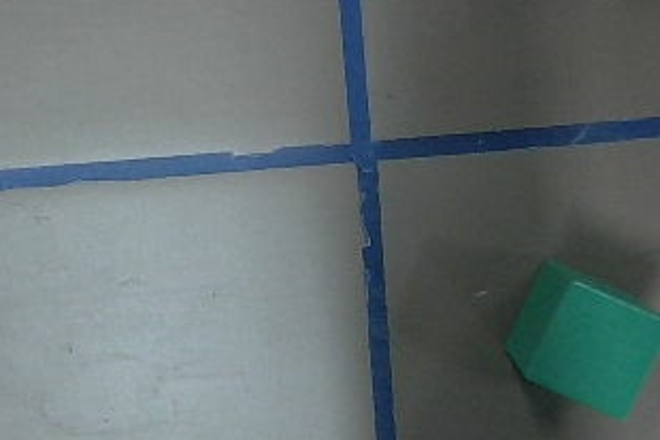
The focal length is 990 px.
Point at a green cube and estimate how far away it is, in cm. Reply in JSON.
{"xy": [586, 341], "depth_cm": 43.3}
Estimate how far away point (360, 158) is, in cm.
47.6
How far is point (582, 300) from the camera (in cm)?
43.1
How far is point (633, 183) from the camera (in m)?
0.477
